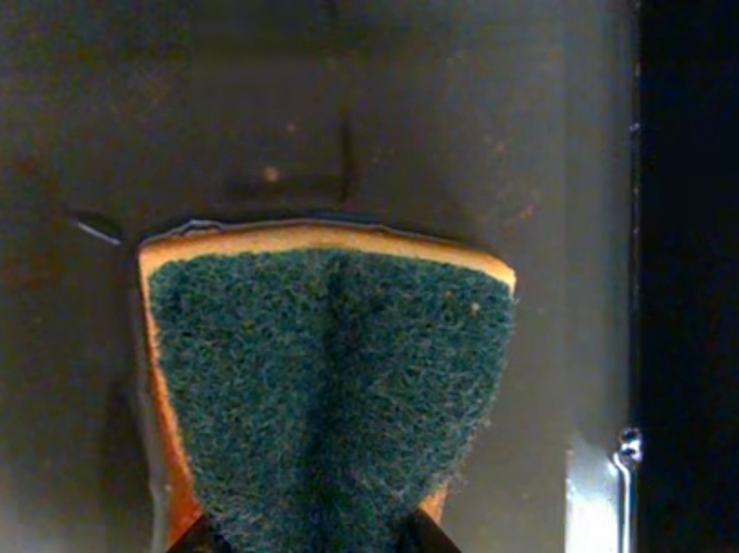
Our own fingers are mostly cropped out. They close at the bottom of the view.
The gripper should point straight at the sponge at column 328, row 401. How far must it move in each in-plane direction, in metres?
0.003 to the right, 0.024 up
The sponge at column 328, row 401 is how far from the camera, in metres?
0.087
